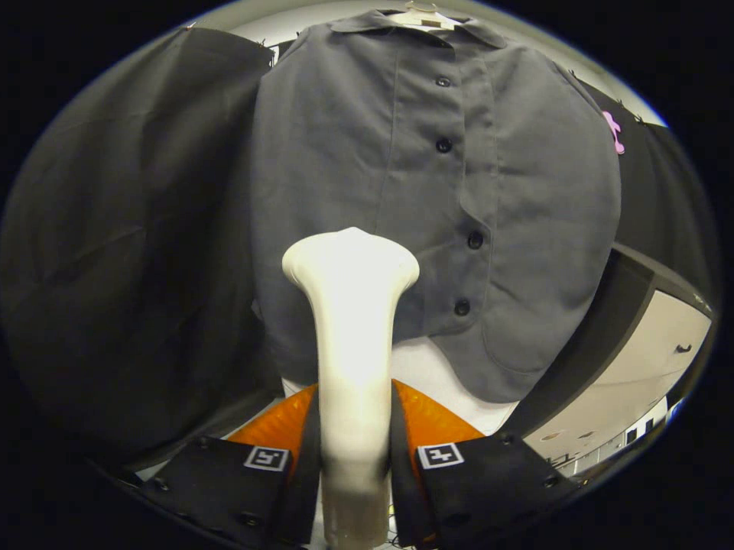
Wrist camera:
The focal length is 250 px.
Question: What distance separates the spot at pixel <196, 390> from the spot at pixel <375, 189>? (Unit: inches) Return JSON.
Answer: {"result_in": 40.1}

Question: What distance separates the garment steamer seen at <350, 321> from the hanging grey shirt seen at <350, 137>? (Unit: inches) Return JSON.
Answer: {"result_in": 8.0}

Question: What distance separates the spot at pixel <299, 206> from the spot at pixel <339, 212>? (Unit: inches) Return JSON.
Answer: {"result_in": 1.6}

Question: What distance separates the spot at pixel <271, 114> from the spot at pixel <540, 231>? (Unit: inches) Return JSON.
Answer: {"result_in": 12.0}

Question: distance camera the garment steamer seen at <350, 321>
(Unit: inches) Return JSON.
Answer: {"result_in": 4.8}

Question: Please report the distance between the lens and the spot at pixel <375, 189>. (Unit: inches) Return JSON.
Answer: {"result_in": 8.7}

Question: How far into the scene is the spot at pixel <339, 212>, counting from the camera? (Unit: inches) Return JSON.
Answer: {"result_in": 9.0}

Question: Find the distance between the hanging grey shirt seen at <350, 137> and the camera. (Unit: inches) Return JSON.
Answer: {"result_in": 8.3}

